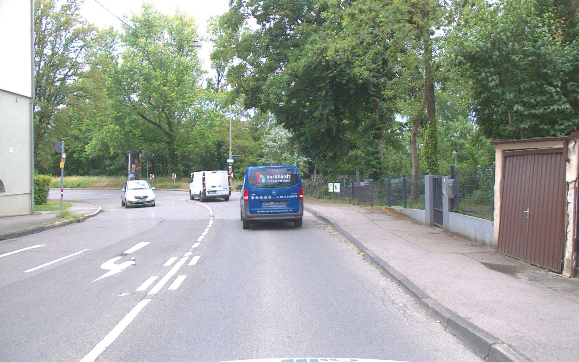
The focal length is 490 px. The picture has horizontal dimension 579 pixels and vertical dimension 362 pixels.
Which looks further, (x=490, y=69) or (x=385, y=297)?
(x=490, y=69)

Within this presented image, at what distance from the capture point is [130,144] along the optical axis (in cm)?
5310

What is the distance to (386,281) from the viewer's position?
723 centimetres

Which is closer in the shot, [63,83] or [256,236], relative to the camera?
[256,236]

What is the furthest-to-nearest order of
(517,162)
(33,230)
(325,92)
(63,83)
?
(63,83)
(325,92)
(33,230)
(517,162)

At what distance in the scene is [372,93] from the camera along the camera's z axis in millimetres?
25258

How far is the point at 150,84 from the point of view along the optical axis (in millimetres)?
48735

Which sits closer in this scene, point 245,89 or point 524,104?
point 524,104

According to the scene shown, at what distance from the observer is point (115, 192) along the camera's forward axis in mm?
48757

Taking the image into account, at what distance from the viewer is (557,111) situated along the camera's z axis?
9666 mm

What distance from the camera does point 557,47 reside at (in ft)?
31.8

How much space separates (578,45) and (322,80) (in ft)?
50.4

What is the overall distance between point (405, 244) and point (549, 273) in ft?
10.5

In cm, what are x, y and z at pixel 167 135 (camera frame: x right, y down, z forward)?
(-1414, -455, 5431)

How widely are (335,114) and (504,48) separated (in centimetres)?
1696

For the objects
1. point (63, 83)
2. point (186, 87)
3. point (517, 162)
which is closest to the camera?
point (517, 162)

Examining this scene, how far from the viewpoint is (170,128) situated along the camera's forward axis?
178 ft

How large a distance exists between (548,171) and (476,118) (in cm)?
442

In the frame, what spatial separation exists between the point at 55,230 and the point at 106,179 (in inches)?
1886

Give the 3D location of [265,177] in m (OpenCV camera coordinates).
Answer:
(-0.84, -0.01, 14.01)

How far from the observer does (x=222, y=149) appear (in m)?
52.7

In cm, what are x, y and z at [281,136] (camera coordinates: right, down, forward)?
(-127, -389, 4837)

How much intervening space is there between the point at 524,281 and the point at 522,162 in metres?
2.80
